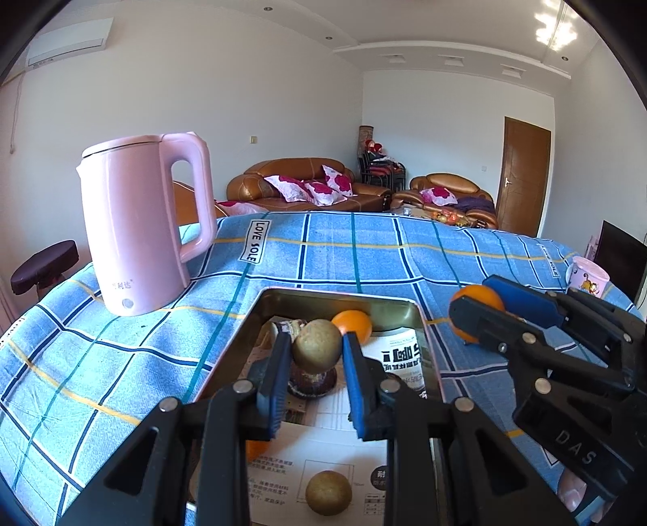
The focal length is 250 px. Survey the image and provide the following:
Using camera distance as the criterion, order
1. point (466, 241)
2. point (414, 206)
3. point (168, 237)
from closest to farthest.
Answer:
point (168, 237) → point (466, 241) → point (414, 206)

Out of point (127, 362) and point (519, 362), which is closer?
point (519, 362)

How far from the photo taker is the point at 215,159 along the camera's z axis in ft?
6.933

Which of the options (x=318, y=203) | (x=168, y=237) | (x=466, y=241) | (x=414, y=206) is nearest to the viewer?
(x=168, y=237)

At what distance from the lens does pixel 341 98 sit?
10.720 feet

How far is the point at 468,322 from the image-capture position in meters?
0.107

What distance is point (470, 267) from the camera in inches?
14.14

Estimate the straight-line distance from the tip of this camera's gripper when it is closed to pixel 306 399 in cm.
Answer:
7.4

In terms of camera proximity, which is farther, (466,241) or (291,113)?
(291,113)

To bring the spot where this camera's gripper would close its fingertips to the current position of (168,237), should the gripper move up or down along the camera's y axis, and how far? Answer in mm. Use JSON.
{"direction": "up", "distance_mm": 84}

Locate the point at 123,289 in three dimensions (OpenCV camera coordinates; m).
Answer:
(-0.233, 0.015, 0.233)

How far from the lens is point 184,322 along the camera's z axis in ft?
0.793

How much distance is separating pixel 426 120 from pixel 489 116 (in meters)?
1.144

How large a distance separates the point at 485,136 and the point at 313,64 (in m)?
2.882

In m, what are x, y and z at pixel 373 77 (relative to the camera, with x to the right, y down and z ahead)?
(1.053, -3.700, 3.400)

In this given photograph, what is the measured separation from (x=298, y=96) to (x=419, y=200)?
2.145m

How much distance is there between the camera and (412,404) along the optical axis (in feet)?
0.222

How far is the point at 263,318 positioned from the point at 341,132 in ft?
13.501

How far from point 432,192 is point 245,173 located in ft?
8.051

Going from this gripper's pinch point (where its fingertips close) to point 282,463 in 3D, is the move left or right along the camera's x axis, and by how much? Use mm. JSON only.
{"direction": "left", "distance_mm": 22}

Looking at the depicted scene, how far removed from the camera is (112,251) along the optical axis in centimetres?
21.7

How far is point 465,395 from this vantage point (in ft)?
0.549

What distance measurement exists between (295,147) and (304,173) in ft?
1.664

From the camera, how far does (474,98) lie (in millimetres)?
2624

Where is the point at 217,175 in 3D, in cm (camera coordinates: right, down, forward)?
(-99.0, -101.4, 220.1)

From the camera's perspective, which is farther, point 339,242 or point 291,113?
point 291,113

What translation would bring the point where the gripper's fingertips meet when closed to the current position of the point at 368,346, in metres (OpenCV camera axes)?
(0.050, 0.032, 0.096)
